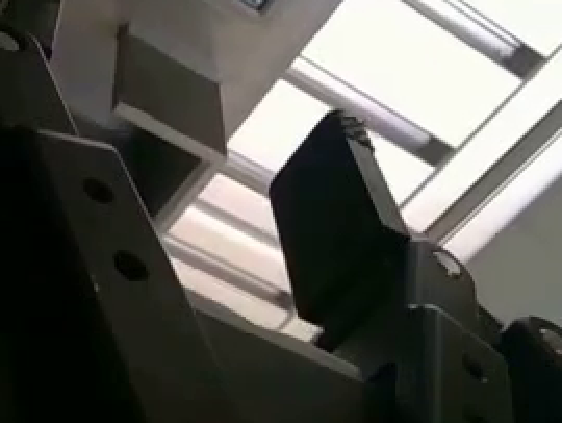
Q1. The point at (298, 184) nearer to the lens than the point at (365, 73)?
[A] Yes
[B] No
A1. [A] Yes

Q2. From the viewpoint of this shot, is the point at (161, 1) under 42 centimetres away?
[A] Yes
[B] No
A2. [A] Yes

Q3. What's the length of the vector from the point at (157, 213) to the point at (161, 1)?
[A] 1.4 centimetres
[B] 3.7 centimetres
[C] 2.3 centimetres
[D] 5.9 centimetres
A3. [D] 5.9 centimetres

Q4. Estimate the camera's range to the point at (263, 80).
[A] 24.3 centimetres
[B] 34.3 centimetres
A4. [A] 24.3 centimetres

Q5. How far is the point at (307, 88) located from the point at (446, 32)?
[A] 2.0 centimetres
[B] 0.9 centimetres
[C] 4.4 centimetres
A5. [C] 4.4 centimetres

